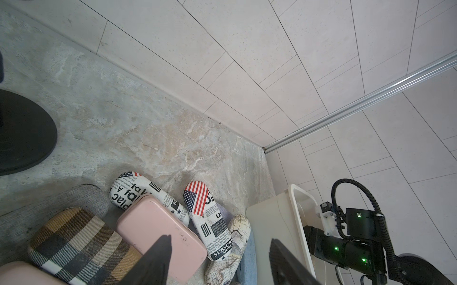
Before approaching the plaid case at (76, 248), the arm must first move 16.5 centimetres to the left and 8.7 centimetres down.
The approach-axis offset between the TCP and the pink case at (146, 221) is 11.4 centimetres.
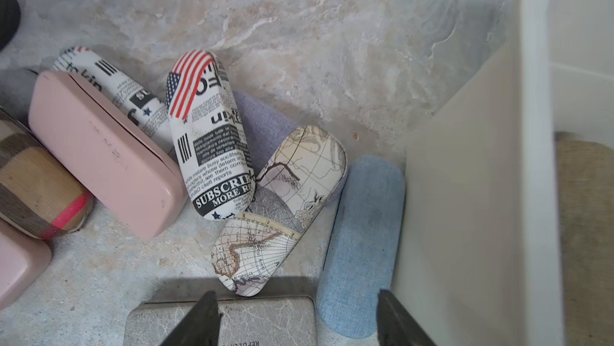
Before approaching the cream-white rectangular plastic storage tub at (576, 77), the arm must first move 21.0 centimetres to the right and 5.2 centimetres up.
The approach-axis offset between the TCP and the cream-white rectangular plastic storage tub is 13.5 centimetres.
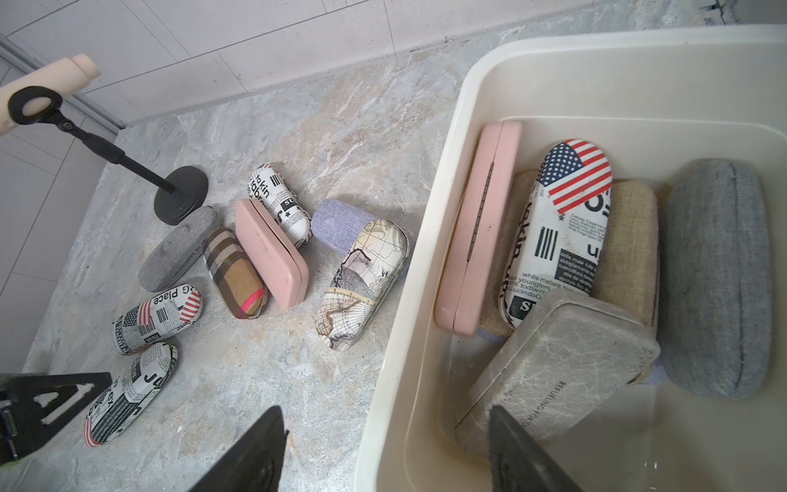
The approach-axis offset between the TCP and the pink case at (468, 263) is 11.0 centimetres.
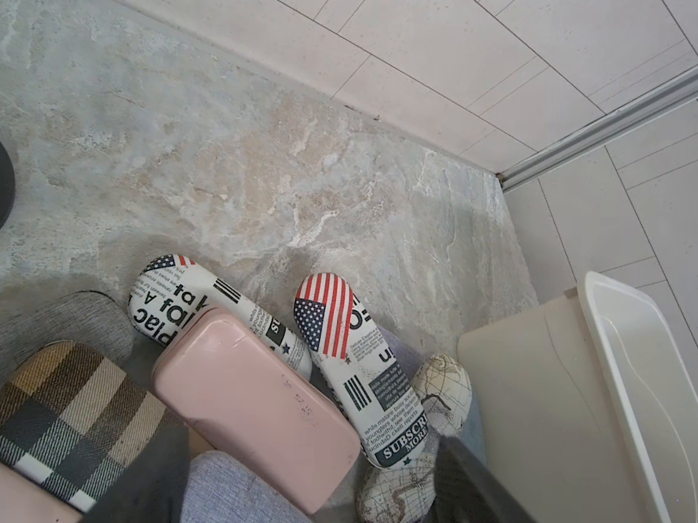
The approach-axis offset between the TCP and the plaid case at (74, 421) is 7.7 centimetres.
